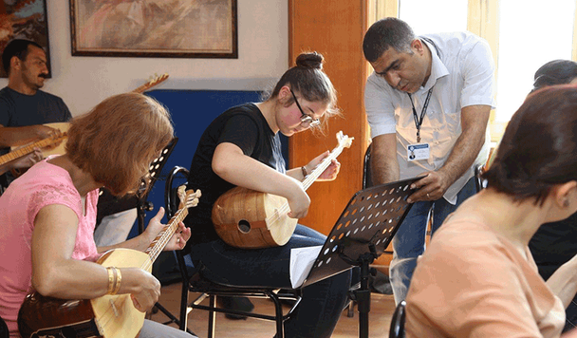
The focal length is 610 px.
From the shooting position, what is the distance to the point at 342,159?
3.68 m

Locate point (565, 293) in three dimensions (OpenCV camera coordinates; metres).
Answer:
(0.54, 0.25, 1.21)

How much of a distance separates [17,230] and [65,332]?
0.91ft

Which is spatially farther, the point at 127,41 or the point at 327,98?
the point at 127,41

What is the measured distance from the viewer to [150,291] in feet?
5.41

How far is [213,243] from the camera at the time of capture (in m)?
2.18

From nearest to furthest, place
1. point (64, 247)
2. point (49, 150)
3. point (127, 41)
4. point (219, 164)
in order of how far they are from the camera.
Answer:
1. point (64, 247)
2. point (219, 164)
3. point (49, 150)
4. point (127, 41)

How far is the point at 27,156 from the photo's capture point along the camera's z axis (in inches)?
132

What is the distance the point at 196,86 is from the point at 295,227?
190 cm

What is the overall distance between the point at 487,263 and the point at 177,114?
3200 mm

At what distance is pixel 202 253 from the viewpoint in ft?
7.13

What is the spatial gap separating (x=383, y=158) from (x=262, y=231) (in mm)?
668

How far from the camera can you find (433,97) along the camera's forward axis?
249cm

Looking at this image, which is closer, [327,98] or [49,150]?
[327,98]

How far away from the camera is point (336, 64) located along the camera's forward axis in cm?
365

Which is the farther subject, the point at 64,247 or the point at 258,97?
the point at 258,97

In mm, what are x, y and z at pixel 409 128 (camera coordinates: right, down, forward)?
(506, -169, 2568)

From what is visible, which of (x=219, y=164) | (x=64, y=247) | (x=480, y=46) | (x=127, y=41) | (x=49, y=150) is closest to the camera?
(x=64, y=247)

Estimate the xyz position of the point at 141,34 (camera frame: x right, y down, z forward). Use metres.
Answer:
(-0.98, -0.90, 4.11)

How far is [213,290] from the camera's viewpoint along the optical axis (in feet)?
7.14

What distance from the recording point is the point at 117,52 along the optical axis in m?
4.15

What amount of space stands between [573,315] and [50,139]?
9.13 ft

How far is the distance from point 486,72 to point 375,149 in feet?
1.73
